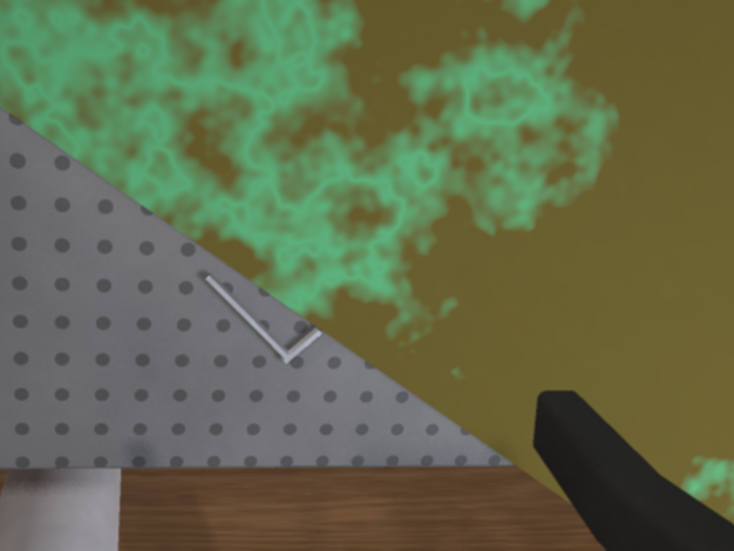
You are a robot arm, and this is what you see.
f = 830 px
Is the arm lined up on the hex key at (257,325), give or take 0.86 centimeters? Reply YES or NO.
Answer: NO
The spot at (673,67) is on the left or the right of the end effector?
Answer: right
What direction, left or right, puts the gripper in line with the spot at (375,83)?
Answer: right
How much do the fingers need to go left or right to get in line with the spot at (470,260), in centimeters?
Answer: right: 6.9
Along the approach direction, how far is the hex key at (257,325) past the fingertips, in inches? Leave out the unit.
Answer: 4.3
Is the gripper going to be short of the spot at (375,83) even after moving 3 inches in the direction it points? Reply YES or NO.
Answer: YES
